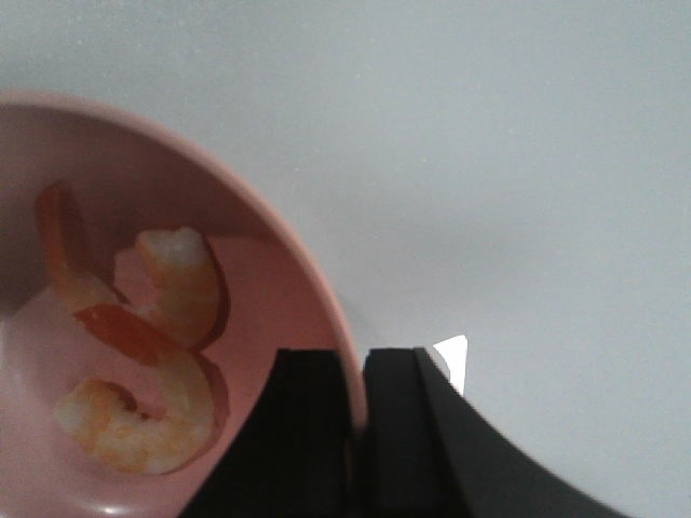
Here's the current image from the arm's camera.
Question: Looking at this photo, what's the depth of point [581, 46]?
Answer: ~16.6 centimetres.

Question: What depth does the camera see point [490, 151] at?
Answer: ~16.7 centimetres.

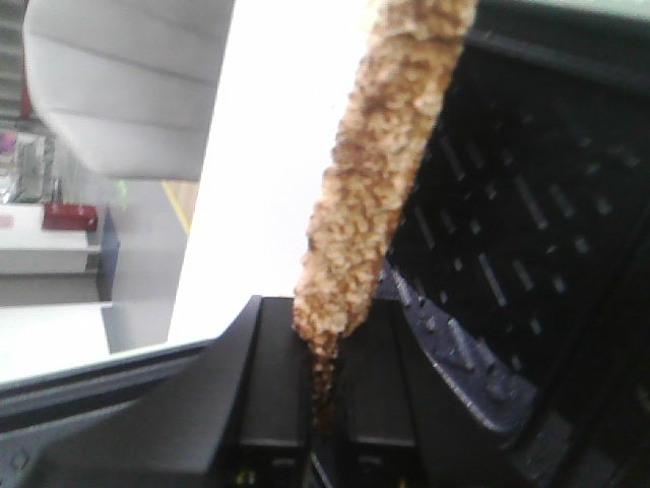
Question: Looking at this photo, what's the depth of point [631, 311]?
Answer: ~12.2 centimetres.

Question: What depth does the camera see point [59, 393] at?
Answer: ~18.4 centimetres.

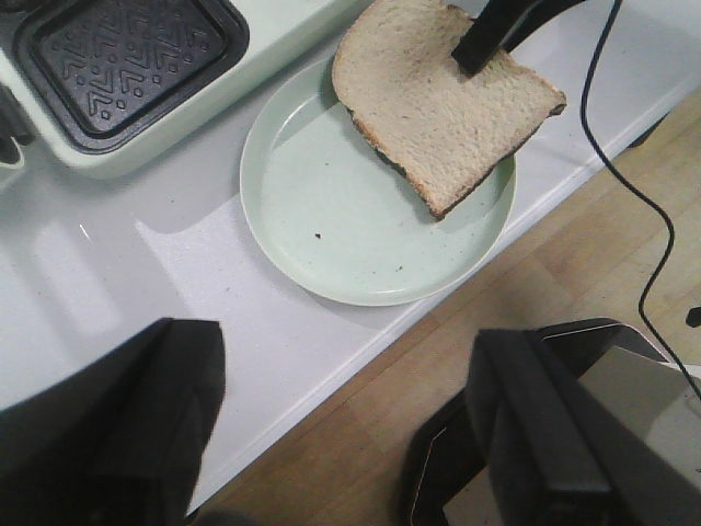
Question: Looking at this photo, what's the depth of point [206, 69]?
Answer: ~34.5 centimetres.

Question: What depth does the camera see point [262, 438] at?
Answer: ~34.0 centimetres.

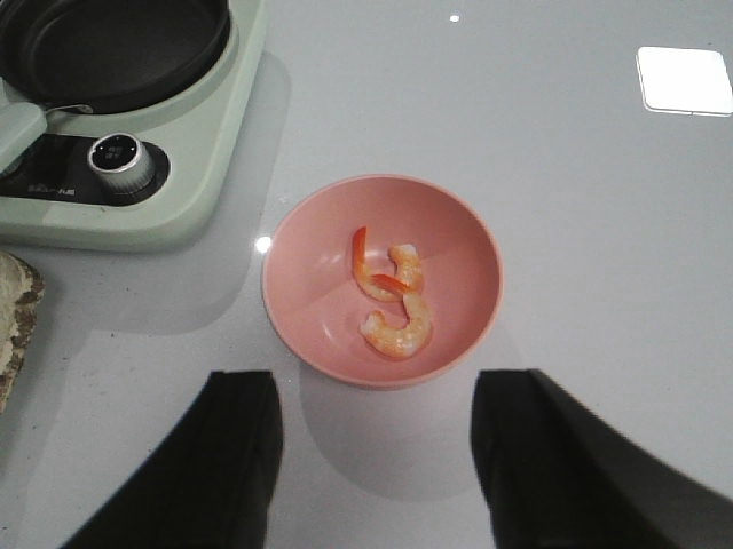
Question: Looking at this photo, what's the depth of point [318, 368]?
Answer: ~28.3 centimetres.

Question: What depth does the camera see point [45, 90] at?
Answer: ~38.9 centimetres.

